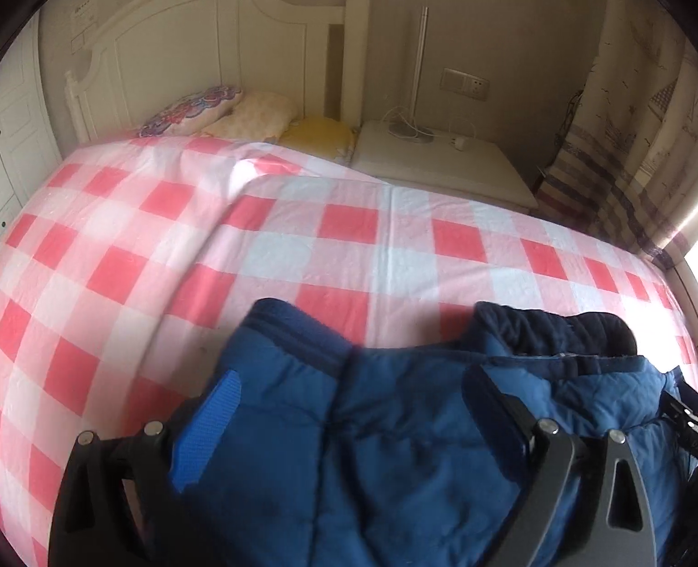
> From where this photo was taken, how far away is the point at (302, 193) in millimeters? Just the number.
315
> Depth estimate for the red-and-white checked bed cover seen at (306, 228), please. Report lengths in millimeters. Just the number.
275
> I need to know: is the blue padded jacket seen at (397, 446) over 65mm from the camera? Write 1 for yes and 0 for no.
1
